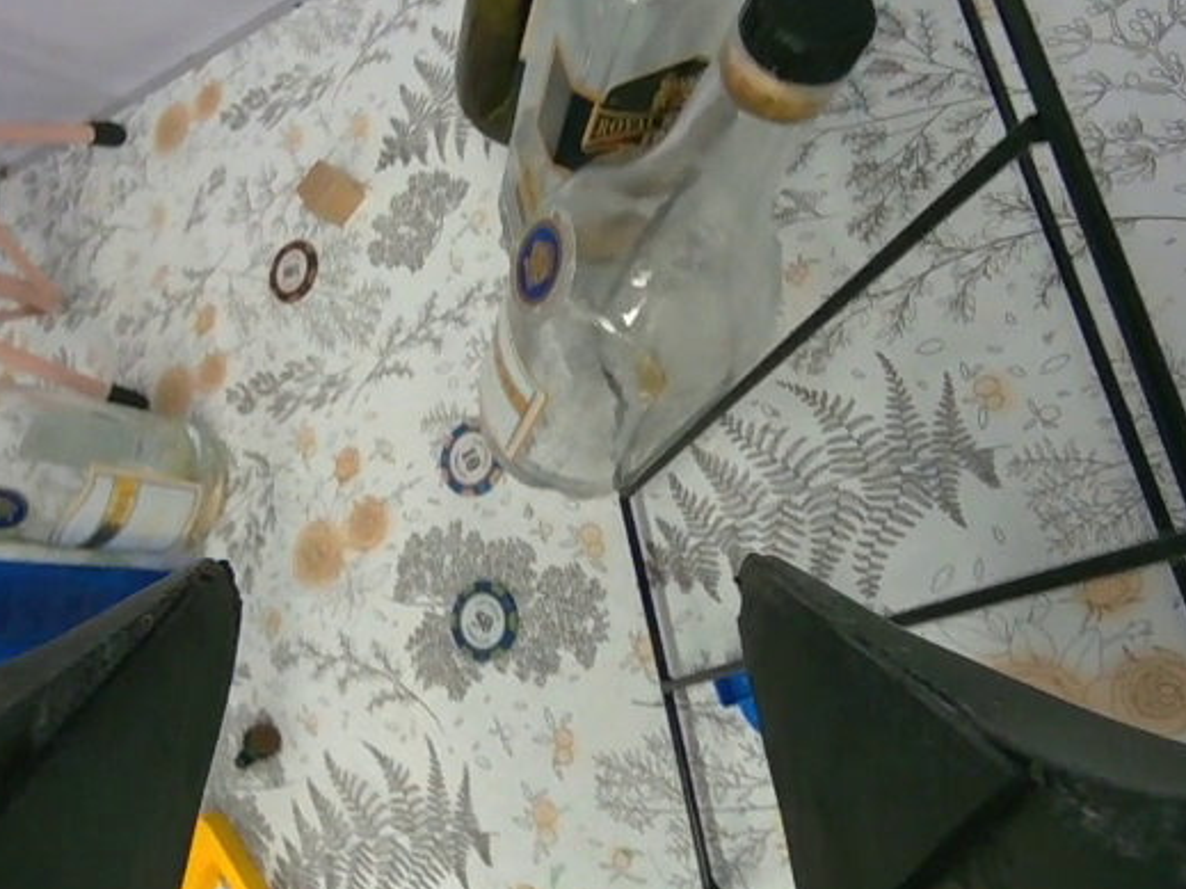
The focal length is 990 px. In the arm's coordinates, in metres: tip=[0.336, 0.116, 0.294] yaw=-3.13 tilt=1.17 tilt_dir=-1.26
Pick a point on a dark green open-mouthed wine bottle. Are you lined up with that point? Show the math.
Dark green open-mouthed wine bottle: pixel (485, 71)
Spot straight below the gripper: (925, 629)
Offset right in the image ≈ -0.149 m
Offset up in the image ≈ 0.251 m
Image right, in the arm's axes = (cos(yaw), sin(yaw)) = (cos(-3.13), sin(-3.13)) = (-1.000, -0.012)
Image up, in the arm's axes = (-sin(yaw), cos(yaw)) = (0.012, -1.000)
Move = offset right × image right + offset up × image up = -0.149 × (-1.000, -0.012) + 0.251 × (0.012, -1.000) = (0.152, -0.249) m
Target = tip + move = (0.336, 0.116) + (0.152, -0.249) = (0.488, -0.133) m
Distance to move = √(0.152² + (-0.249)²) = 0.292 m
Lined up (within 0.02 m)? 0.292 ≥ 0.02, so no
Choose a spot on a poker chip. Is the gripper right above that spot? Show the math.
Poker chip: pixel (485, 620)
Spot straight below the gripper: (925, 629)
Offset right in the image ≈ -0.205 m
Offset up in the image ≈ 0.008 m
Image right, in the arm's axes = (cos(yaw), sin(yaw)) = (cos(-3.13), sin(-3.13)) = (-1.000, -0.012)
Image up, in the arm's axes = (-sin(yaw), cos(yaw)) = (0.012, -1.000)
Move = offset right × image right + offset up × image up = -0.205 × (-1.000, -0.012) + 0.008 × (0.012, -1.000) = (0.205, -0.006) m
Target = tip + move = (0.336, 0.116) + (0.205, -0.006) = (0.541, 0.110) m
Distance to move = √(0.205² + (-0.006)²) = 0.205 m
Lined up (within 0.02 m)? 0.205 ≥ 0.02, so no
